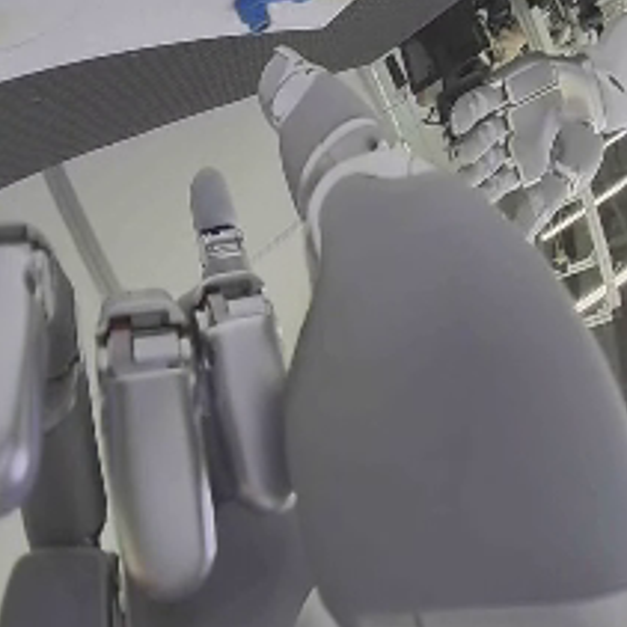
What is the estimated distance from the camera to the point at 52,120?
217 millimetres

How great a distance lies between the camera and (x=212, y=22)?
234 millimetres

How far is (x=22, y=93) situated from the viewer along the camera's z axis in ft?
0.554

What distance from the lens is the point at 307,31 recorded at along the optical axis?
36.3 centimetres

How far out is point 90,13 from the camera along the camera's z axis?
15.0 cm

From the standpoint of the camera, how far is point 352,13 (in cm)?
38.8

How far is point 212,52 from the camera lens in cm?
28.2

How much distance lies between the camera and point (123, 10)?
16.4 centimetres

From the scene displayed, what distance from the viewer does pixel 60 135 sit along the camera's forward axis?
242 mm
